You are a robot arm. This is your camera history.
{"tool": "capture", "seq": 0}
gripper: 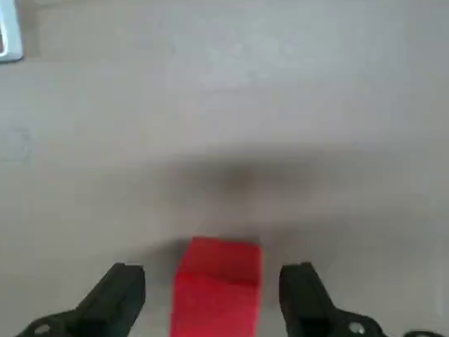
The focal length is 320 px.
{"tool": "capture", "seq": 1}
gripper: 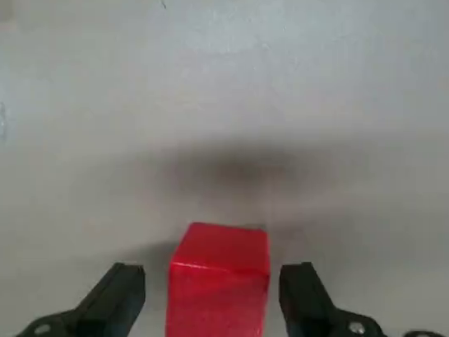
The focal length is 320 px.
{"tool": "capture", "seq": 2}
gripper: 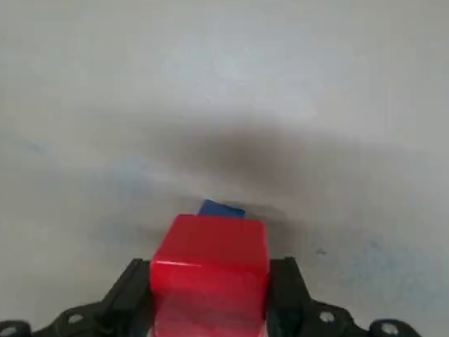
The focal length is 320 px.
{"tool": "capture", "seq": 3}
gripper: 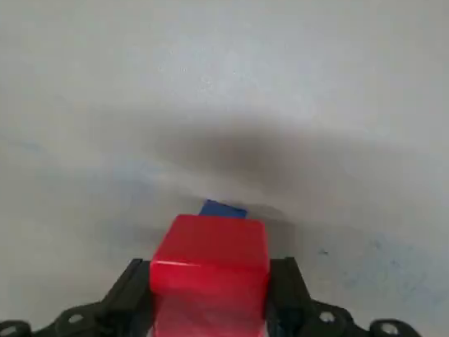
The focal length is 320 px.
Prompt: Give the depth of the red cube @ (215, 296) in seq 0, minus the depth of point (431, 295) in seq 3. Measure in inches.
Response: -2.6 inches.

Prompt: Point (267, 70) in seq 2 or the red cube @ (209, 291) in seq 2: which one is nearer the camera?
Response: The red cube @ (209, 291) in seq 2.

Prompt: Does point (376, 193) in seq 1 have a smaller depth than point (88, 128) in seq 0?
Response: Yep.

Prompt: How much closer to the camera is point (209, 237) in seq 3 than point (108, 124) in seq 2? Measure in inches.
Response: 3.6 inches.

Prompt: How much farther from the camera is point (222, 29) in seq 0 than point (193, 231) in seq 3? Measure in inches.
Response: 2.0 inches.

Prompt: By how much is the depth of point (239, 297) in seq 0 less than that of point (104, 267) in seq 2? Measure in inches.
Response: 3.3 inches.

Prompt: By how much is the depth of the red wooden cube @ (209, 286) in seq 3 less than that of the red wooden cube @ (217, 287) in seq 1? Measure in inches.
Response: 1.0 inches.

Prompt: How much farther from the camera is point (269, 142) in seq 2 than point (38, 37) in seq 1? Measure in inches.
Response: 1.6 inches.

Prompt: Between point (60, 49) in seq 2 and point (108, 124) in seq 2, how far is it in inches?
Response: 2.4 inches.

